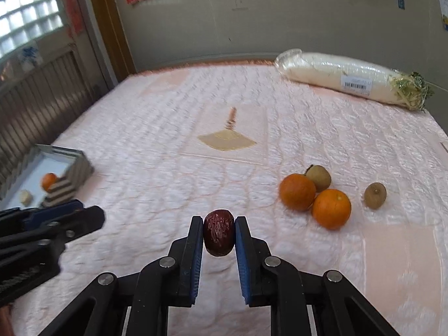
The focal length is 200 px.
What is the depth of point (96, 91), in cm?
62.2
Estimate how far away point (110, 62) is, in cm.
62.2
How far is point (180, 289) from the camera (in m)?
0.069
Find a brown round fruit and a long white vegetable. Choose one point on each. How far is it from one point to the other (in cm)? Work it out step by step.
Brown round fruit: pixel (219, 223), depth ≈ 10.9 cm
Long white vegetable: pixel (348, 75), depth ≈ 26.5 cm
Gap in the image plane ≈ 30.3 cm
Depth gap = 26.5 − 10.9 = 15.6 cm
Total distance = √(gap in the image plane² + depth gap²) = √(30.3² + 15.6²) = 34.1 cm
